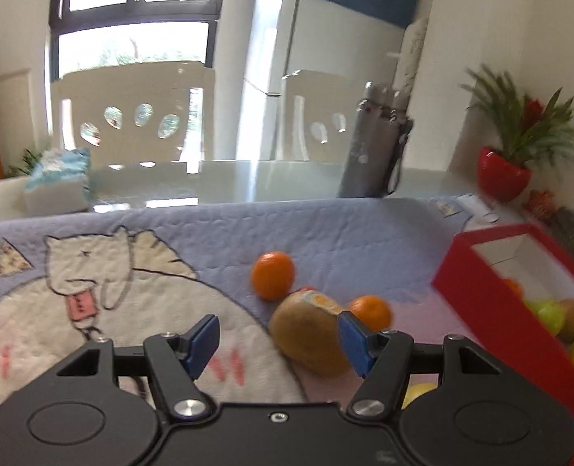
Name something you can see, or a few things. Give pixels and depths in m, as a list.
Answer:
- brown kiwi (306, 336): 0.188 m
- quilted cat mat (72, 286): 0.212 m

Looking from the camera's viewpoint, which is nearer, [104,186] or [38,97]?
[104,186]

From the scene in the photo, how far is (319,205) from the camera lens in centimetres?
37.0

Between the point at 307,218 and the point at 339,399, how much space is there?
0.691 ft

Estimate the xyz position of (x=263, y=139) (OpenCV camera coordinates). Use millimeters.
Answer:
(-91, -370, 1173)

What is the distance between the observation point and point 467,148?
0.722m

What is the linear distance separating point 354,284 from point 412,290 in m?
0.064

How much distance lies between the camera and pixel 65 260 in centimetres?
23.1

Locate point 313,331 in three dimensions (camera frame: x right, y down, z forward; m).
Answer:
(0.017, 0.063, 0.187)

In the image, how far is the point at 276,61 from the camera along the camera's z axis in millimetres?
992

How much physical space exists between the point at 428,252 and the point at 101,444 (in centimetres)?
36.8

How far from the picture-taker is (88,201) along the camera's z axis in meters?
0.351

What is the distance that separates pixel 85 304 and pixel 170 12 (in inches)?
69.04

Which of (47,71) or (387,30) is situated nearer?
(387,30)

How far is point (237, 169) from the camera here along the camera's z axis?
0.508 m

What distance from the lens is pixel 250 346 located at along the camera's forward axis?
0.209 m

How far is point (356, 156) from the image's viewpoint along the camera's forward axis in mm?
422

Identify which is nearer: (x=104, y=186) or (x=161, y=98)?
(x=104, y=186)
